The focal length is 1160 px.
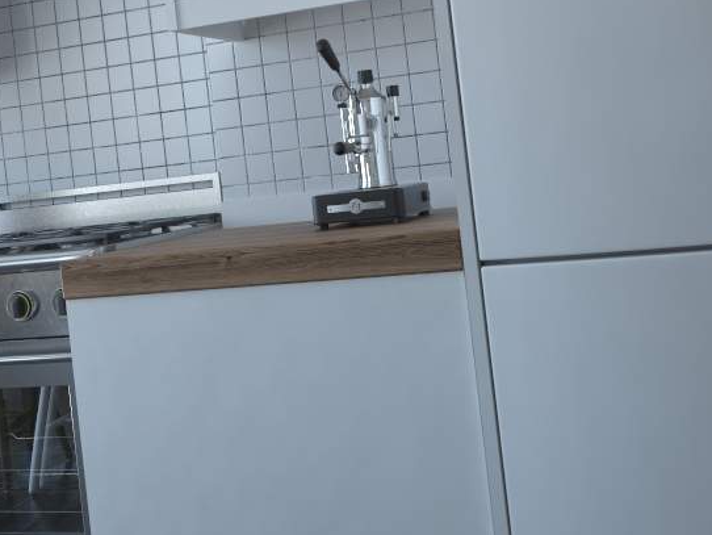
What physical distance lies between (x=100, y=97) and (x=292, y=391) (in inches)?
51.8

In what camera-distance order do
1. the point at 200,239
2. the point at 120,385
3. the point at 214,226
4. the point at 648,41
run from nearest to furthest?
the point at 648,41, the point at 120,385, the point at 200,239, the point at 214,226

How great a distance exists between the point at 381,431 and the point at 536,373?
29 centimetres

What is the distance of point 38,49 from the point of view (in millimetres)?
3106

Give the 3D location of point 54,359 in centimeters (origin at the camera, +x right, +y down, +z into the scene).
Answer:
(-62, 19, 238)

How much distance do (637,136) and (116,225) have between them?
1.50m

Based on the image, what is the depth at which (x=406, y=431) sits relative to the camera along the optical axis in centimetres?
205

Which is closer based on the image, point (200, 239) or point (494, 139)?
point (494, 139)

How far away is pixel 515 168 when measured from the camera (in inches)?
75.6

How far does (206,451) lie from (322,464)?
0.74 ft

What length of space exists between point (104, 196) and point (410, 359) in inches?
53.9

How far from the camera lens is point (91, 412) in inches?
87.7

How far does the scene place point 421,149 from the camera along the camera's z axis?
269cm

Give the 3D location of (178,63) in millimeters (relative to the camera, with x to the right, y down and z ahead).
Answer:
(-468, -536, 2993)

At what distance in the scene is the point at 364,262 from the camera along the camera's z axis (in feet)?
6.65

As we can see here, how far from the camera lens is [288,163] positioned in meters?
2.78

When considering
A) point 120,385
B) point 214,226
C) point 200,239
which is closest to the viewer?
point 120,385

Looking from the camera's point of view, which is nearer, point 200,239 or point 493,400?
point 493,400

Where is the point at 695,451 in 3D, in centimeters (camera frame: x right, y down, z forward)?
(52, 28, 189)

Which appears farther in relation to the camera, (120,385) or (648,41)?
(120,385)

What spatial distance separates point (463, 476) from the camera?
2.03 metres

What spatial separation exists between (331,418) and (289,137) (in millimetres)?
909

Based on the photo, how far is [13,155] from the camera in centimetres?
317
